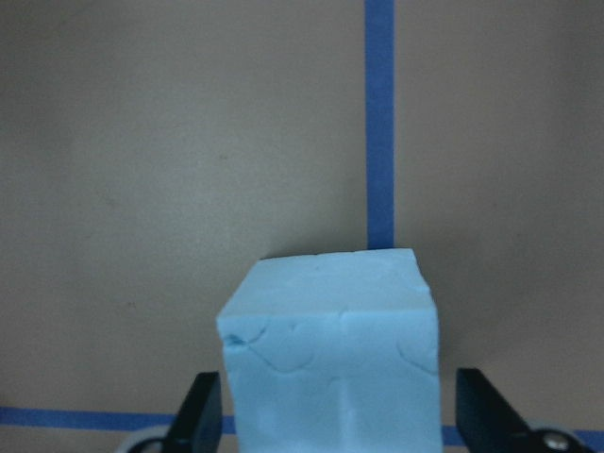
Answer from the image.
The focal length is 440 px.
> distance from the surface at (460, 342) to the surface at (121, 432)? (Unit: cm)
That's roughly 15.9cm.
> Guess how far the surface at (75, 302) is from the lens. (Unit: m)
It's about 0.192m away.
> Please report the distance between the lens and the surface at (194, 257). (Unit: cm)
Roughly 18.0cm from the viewpoint.
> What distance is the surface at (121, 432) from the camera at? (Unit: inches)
Depth: 8.1in.
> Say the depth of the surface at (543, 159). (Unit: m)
Roughly 0.155m.
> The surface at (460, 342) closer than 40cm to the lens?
Yes
